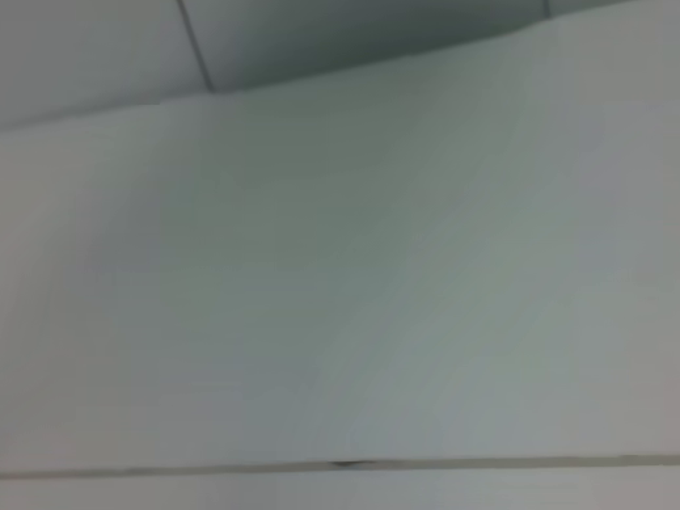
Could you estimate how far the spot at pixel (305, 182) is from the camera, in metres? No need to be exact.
0.64 metres.
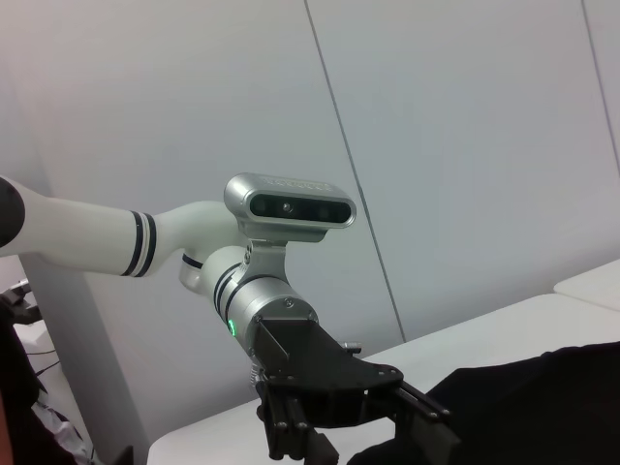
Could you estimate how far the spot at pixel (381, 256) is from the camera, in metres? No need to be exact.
0.88 metres.
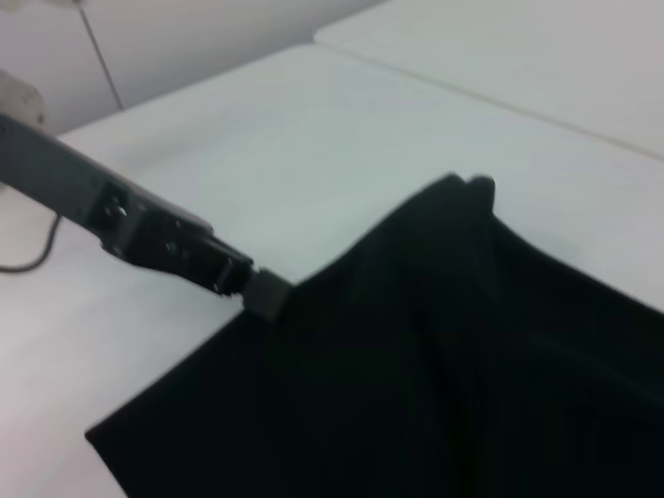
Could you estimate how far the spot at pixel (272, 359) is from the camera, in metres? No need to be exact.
0.31 metres.
